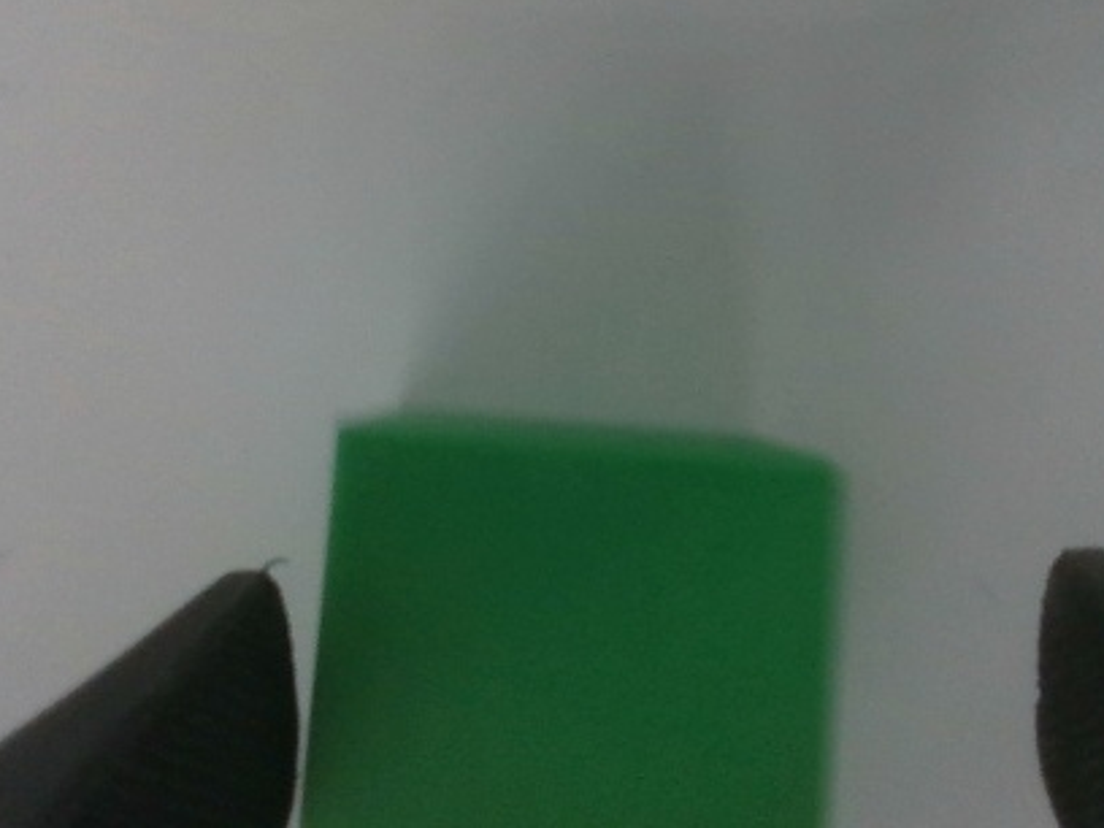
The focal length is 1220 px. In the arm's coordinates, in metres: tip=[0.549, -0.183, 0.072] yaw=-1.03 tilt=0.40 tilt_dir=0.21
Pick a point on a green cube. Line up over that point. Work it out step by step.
Green cube: pixel (583, 626)
Where the gripper would land: (639, 625)
Error right in the image ≈ -0.007 m
Error up in the image ≈ 0.001 m
Image right, in the arm's axes = (cos(yaw), sin(yaw)) = (cos(-1.03), sin(-1.03)) = (0.515, -0.857)
Image up, in the arm's axes = (-sin(yaw), cos(yaw)) = (0.857, 0.515)
Move = error right × image right + error up × image up = -0.007 × (0.515, -0.857) + 0.001 × (0.857, 0.515) = (-0.003, 0.007) m
Target = tip + move = (0.549, -0.183) + (-0.003, 0.007) = (0.546, -0.176) m
Distance to move = √((-0.003)² + 0.007²) = 0.008 m
Lined up to begin with (within 0.02 m)? 0.008 < 0.02, so yes
